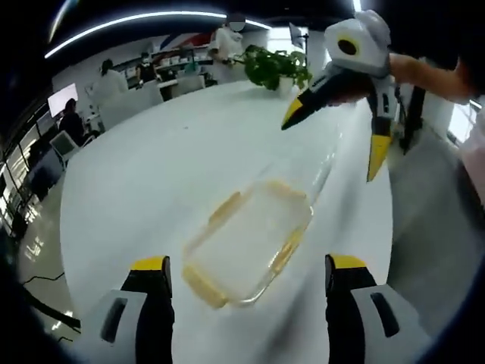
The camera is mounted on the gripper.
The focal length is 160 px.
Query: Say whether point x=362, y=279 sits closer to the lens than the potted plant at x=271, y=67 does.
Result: yep
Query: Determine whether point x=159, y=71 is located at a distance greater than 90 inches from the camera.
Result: yep
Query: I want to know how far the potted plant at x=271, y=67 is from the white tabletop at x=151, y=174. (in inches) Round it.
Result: 27 inches
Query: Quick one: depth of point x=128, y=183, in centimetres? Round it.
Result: 29 centimetres
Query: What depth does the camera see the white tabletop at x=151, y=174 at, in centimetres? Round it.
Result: 31 centimetres
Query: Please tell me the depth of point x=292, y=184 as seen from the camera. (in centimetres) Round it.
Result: 27 centimetres
